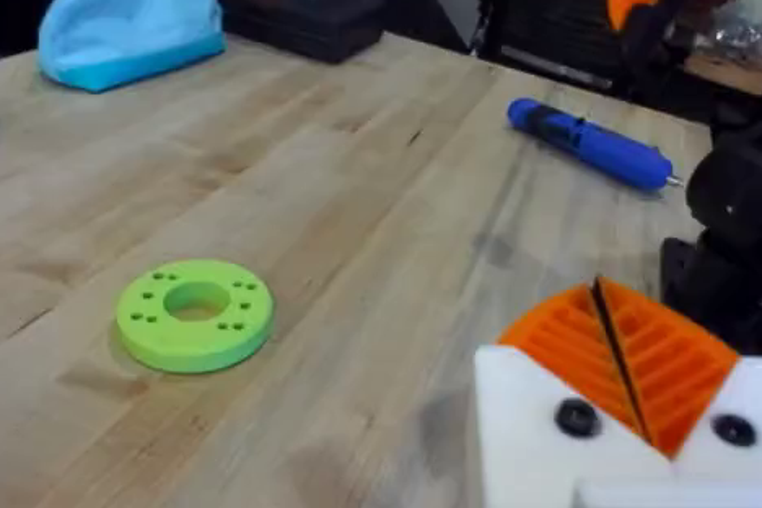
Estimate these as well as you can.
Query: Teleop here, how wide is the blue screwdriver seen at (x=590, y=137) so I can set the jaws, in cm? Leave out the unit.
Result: 4.4
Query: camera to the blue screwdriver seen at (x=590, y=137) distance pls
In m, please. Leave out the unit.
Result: 0.657
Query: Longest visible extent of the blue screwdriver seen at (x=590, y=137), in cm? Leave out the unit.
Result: 20.9
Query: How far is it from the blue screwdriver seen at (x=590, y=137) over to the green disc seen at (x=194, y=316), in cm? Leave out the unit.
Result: 46.2
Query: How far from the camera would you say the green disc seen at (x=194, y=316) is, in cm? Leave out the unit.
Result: 37.5
